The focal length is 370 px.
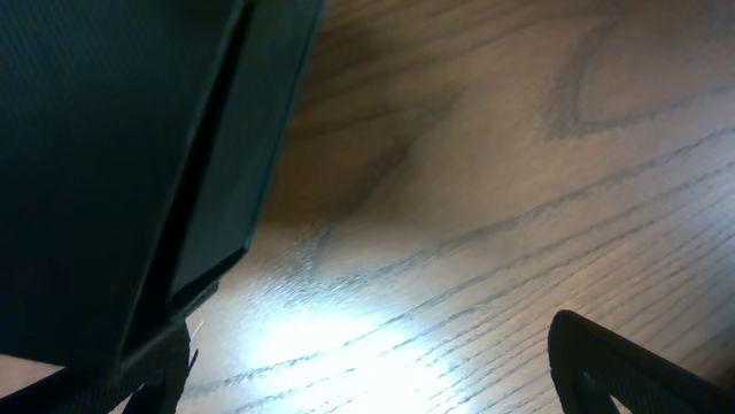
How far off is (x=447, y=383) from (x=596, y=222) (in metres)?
0.102

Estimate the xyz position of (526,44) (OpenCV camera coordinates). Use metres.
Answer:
(0.073, -0.073, 0.167)

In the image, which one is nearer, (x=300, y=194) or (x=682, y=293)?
(x=300, y=194)

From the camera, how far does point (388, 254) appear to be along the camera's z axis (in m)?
0.164

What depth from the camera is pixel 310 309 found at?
0.161m

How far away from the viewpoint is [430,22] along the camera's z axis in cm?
16.2

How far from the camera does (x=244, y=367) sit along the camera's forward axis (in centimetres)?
15.9

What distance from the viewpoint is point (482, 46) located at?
16.5cm

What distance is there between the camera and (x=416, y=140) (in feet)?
0.536

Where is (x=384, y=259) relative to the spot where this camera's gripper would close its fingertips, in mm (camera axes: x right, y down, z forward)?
(9, -11, 69)

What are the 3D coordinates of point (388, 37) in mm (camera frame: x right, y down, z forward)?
(11, -72, 160)

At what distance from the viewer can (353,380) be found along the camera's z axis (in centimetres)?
16.4

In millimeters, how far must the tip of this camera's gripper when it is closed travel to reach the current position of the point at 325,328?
72

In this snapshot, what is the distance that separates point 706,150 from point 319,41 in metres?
0.191

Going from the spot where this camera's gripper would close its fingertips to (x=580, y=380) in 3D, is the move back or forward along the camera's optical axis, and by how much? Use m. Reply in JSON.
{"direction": "back", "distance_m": 0.017}

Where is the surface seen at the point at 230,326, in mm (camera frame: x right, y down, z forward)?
(-57, 51, 157)

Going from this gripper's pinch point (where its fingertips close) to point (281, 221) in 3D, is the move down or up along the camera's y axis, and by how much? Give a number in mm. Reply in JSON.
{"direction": "up", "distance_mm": 28}

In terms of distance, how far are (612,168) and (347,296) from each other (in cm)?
13.7

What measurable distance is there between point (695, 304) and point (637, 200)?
60mm

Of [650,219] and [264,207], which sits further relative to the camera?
[650,219]

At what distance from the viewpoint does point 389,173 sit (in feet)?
0.533

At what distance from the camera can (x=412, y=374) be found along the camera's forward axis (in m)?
0.167

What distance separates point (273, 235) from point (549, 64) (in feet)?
0.476

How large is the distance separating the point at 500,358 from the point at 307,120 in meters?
0.138

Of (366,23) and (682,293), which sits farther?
(682,293)
